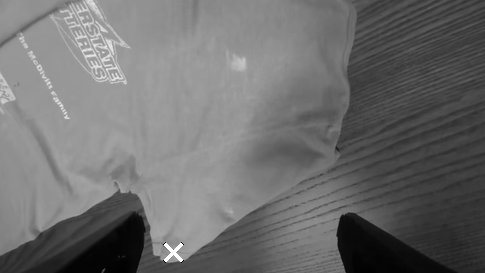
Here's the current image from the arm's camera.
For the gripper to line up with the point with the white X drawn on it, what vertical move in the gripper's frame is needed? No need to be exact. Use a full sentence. Seen from the wrist camera, the point with the white X drawn on it sits off the gripper axis vertically, at 16 cm down.
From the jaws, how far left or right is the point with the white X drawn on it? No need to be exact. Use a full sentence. The off-center distance of the point with the white X drawn on it from the gripper centerline is 8 cm left.
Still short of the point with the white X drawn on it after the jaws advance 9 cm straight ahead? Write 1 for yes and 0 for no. 1
